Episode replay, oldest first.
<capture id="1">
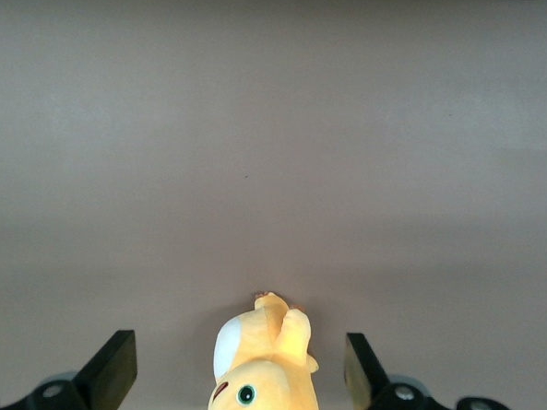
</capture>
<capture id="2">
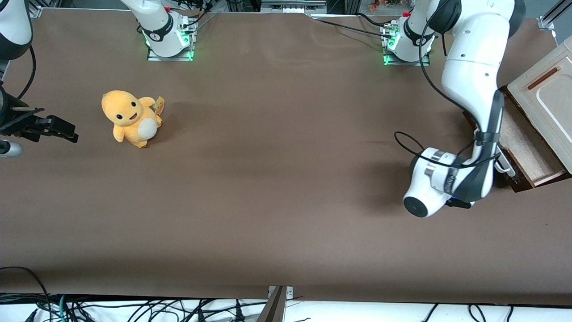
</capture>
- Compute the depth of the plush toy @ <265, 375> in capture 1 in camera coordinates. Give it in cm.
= 39.9
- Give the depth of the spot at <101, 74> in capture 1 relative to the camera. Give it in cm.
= 51.7
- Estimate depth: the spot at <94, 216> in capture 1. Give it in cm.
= 54.2
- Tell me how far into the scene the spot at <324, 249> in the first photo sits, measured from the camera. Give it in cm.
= 54.0
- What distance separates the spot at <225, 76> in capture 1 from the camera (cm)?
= 51.5
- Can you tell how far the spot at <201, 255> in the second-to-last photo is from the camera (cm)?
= 54.4
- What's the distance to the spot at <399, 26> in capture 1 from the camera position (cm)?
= 50.8
